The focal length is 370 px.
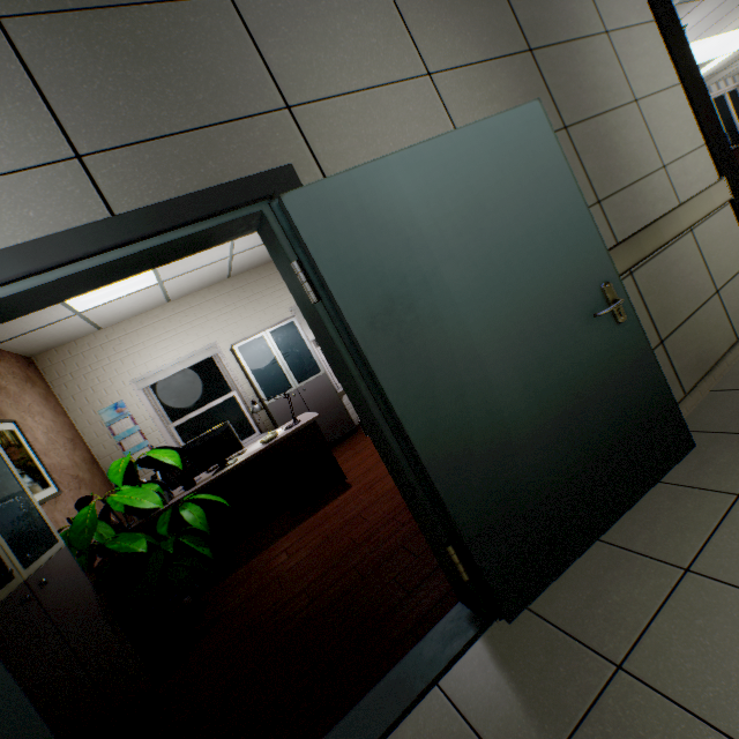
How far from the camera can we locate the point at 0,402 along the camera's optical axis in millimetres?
3727

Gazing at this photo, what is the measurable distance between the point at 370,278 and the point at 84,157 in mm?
1068

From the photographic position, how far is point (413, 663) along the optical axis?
5.46 feet

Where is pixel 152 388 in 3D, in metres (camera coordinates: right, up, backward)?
(-3.39, -0.30, -5.79)

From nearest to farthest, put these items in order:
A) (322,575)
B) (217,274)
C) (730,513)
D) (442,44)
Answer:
1. (730,513)
2. (442,44)
3. (322,575)
4. (217,274)

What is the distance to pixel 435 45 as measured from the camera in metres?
1.91

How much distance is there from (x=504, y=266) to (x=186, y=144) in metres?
1.40

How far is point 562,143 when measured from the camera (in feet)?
7.24

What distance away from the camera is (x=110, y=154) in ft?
4.25

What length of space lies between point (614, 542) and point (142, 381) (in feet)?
19.6

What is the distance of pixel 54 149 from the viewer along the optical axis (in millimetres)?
1235

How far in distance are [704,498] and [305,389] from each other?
4.98m

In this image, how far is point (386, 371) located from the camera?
1.50 meters

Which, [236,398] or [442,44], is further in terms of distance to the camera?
[236,398]

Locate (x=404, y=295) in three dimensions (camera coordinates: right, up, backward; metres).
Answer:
(0.15, 0.31, -1.55)

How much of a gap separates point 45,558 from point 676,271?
4.28 metres

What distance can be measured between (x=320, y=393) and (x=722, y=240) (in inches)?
195

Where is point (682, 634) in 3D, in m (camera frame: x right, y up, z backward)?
(1.09, -0.92, -1.28)

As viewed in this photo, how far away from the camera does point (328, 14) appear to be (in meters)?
1.69

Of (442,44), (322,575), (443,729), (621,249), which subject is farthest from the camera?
(322,575)

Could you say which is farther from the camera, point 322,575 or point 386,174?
point 322,575

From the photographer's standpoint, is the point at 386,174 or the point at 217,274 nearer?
the point at 386,174

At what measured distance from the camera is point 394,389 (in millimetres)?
1509
